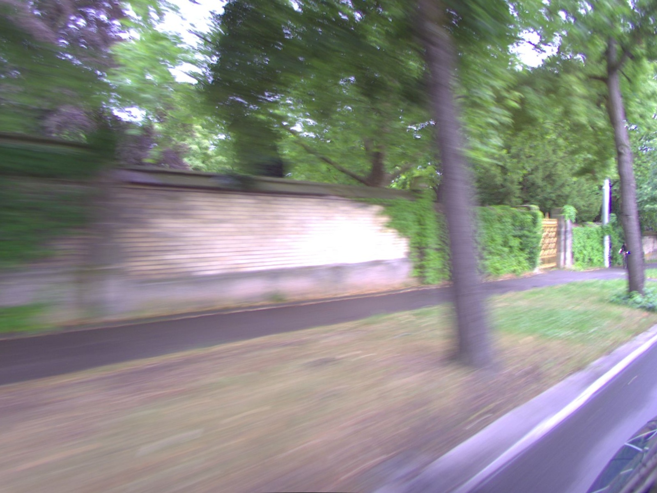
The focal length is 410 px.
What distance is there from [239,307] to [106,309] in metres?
2.31

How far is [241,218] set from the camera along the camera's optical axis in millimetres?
8134

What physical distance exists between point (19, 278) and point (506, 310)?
319 inches

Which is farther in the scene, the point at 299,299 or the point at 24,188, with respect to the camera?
the point at 299,299

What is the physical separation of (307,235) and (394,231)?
3.22 m

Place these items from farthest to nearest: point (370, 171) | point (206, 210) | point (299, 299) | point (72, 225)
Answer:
point (370, 171), point (299, 299), point (206, 210), point (72, 225)

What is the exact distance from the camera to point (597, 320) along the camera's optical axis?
269 inches

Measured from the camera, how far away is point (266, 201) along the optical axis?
8524mm

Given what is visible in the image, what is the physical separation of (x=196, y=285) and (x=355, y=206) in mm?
4643

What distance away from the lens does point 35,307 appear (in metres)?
5.63

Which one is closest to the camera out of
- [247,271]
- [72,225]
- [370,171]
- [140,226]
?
[72,225]

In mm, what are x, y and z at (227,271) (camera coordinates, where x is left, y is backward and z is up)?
(1991, -7916, -476)

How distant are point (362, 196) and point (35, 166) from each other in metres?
7.02

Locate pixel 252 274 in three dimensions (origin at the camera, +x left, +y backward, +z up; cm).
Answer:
(156, -826, -54)

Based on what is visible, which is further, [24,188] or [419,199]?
[419,199]

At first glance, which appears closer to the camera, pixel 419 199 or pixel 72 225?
pixel 72 225

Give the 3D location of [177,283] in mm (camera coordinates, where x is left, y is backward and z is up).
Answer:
(2694, -7147, -634)

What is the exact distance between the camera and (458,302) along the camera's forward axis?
352 inches

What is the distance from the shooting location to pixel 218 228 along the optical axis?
7.78 meters

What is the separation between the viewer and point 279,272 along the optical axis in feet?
28.6

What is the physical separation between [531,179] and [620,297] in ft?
46.1

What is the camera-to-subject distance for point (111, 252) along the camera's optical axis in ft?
20.4

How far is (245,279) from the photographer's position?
8162 mm
